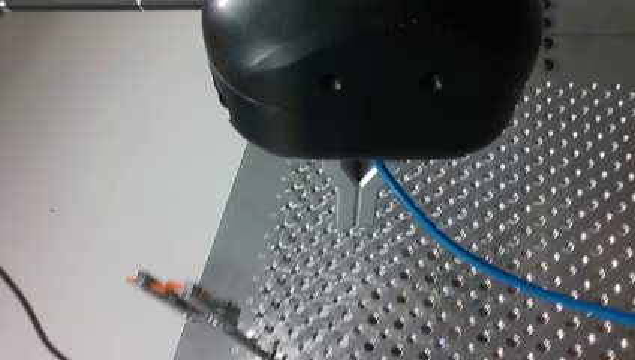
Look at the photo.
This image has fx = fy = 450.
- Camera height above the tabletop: 34.9 cm
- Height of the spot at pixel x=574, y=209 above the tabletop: 0.0 cm
